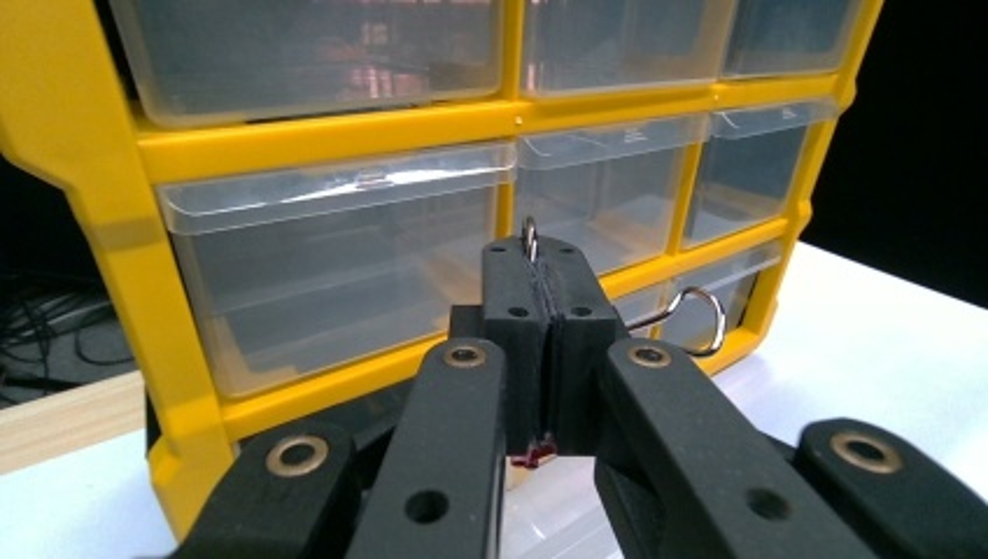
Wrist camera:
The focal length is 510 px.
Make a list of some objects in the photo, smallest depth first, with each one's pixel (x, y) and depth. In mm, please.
- clear plastic drawer: [192, 61], 136 mm
- yellow drawer cabinet: [280, 208], 152 mm
- clear plastic drawer: [299, 271], 173 mm
- clear plastic drawer: [593, 45], 198 mm
- clear plastic drawer: [609, 192], 244 mm
- clear plastic drawer: [770, 36], 255 mm
- clear plastic drawer: [751, 157], 296 mm
- clear plastic drawer: [732, 278], 332 mm

